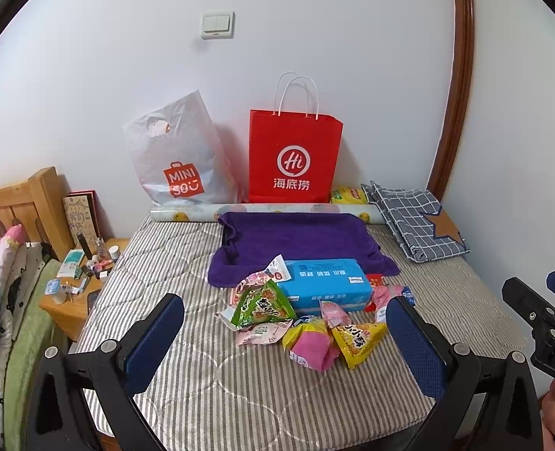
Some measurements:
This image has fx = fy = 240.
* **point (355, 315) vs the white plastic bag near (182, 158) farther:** the white plastic bag near (182, 158)
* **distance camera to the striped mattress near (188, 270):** 45cm
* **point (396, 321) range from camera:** 9cm
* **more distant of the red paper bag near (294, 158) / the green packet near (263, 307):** the red paper bag
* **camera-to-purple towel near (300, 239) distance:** 56cm
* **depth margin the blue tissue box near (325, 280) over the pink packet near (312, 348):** 10cm
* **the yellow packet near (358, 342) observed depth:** 29cm
